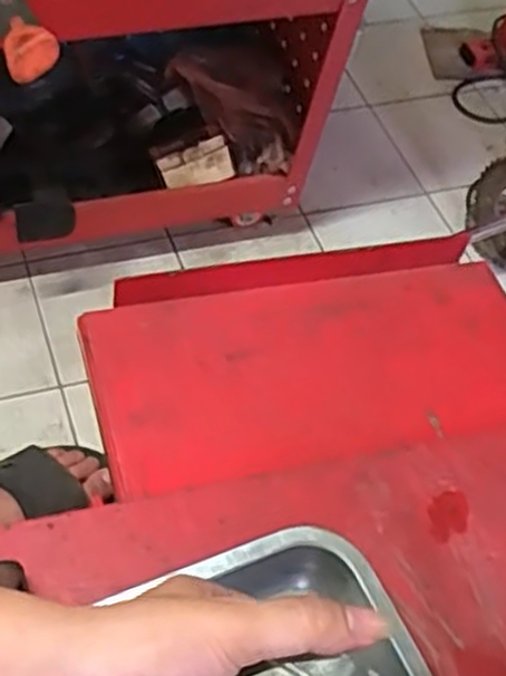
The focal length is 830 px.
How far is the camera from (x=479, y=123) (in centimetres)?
134.8

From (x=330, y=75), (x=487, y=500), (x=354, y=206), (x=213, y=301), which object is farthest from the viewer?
(x=354, y=206)

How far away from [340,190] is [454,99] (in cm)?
31.0

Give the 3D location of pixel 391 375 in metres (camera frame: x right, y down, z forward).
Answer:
(0.102, 0.028, 0.652)

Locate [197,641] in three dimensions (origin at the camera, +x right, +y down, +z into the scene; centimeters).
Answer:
(-2.2, 11.4, 30.9)

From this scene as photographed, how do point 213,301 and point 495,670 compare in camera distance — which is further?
point 213,301

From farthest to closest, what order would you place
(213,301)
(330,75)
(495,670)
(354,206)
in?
1. (354,206)
2. (330,75)
3. (213,301)
4. (495,670)

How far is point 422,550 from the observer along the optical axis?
56.7cm

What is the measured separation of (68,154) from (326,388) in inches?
21.96

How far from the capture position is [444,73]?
1404 mm

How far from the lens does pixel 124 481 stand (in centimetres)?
56.7

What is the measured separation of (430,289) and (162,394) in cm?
24.5

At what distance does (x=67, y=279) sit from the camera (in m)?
1.049

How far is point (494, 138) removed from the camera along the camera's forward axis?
1.310m

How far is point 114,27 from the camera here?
0.782m

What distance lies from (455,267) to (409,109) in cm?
69.2

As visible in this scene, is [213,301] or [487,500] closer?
[487,500]

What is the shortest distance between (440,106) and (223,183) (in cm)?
49.9

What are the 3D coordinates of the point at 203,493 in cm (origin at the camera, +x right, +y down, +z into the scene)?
(-3.5, 10.5, 56.2)

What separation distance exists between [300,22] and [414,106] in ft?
1.320

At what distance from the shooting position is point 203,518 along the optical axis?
0.553 metres

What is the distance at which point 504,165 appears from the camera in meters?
1.115
